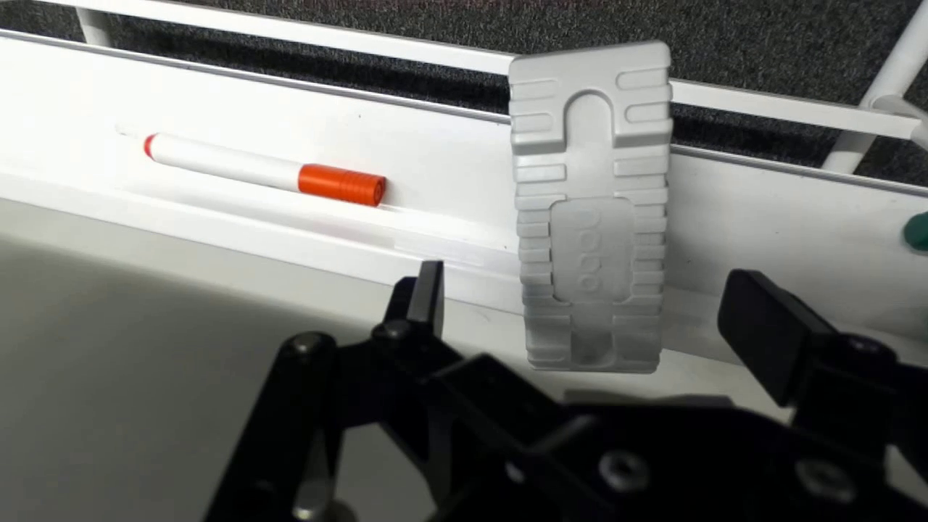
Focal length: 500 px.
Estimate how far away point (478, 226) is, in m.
0.27
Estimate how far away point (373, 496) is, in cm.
44.5
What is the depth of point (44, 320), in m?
0.60
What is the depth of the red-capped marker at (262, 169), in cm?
28.0
